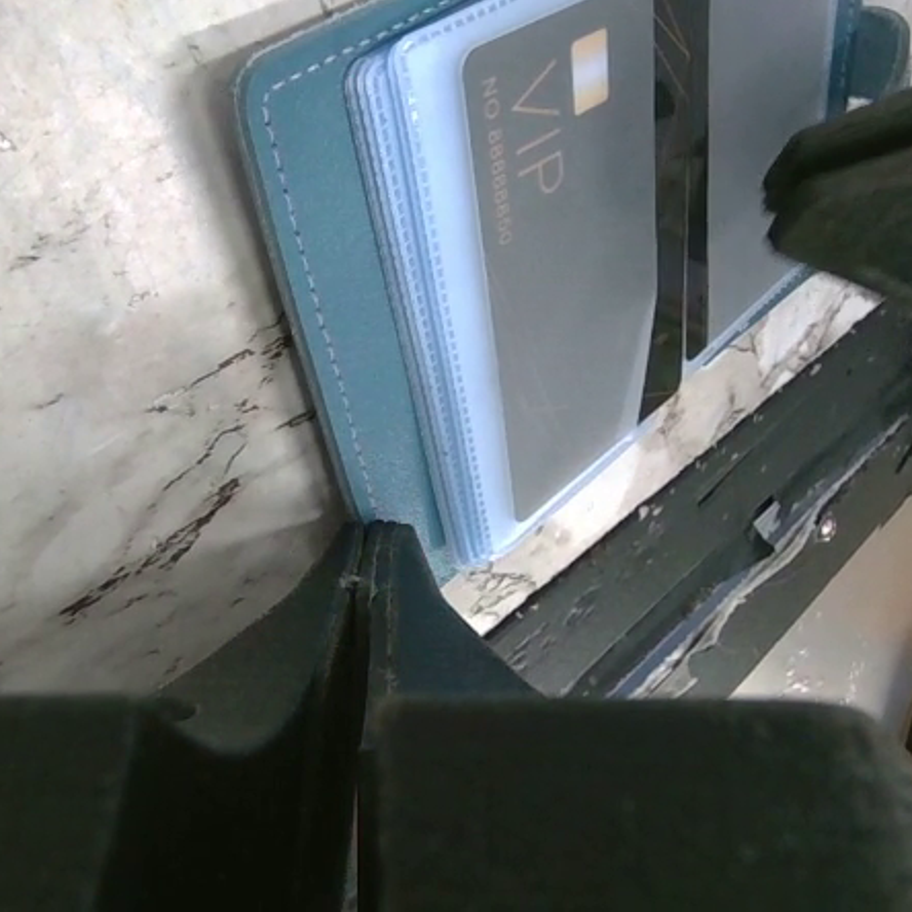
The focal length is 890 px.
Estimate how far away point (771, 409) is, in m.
0.267
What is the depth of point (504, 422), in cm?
15.1
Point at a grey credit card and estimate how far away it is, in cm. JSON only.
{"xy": [559, 79], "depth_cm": 13.1}
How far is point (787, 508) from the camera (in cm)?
30.5
